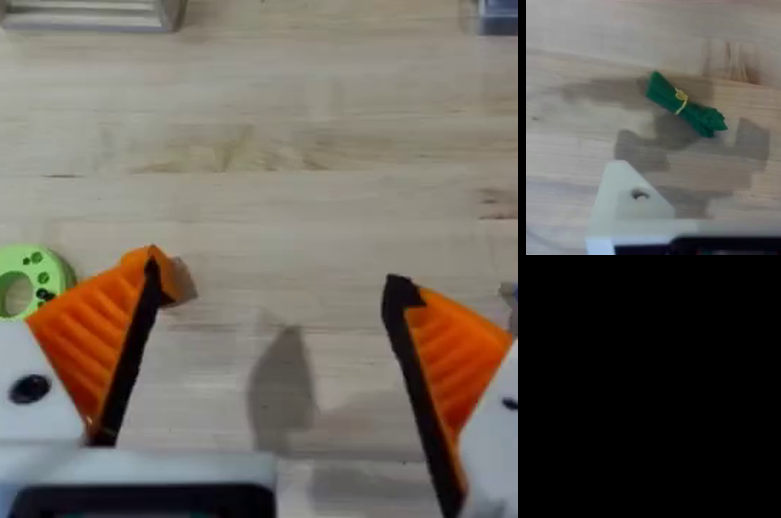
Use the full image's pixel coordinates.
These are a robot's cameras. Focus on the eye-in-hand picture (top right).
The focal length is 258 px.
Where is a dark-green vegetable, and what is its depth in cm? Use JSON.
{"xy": [685, 109], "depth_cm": 28.2}
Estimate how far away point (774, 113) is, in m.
0.32
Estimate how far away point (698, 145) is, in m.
0.31
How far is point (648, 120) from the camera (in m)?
0.30
